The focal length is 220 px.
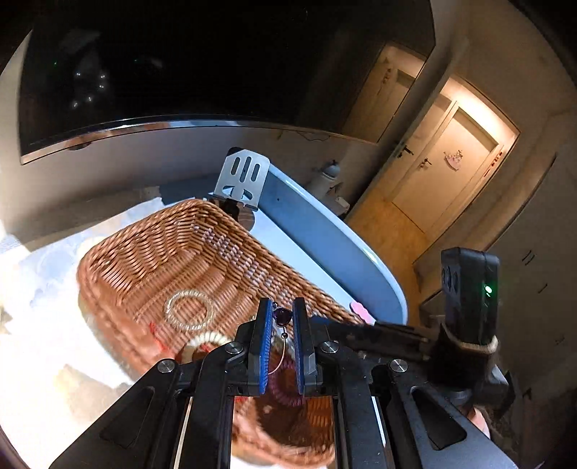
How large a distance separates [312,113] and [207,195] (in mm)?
242

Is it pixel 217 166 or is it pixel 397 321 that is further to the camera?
pixel 217 166

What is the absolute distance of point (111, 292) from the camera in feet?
0.562

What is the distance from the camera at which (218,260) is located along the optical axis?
28.1 centimetres

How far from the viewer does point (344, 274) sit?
1.207 feet

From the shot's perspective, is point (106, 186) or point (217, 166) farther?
point (217, 166)

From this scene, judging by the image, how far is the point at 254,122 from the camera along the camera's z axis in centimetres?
26.9

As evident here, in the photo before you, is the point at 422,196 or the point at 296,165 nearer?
the point at 296,165

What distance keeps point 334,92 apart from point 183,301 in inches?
16.33

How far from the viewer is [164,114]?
167mm

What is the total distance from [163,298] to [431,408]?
0.249m

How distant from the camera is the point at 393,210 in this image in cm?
307.9

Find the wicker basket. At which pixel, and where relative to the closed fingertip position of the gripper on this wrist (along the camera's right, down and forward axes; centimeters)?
[202,252], offset (-10.9, -2.6, 15.3)

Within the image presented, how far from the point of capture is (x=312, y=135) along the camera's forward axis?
1.873ft

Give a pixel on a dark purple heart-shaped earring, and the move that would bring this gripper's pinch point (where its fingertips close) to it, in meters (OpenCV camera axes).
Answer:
(282, 317), offset (-0.001, 0.006, -0.008)

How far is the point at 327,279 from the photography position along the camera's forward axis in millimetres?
375

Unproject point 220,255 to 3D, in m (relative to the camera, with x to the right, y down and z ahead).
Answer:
(-0.082, 0.012, 0.280)

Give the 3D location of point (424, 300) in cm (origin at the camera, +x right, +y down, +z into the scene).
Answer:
(131.0, 50.8, 173.0)

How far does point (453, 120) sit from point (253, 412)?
3762 mm
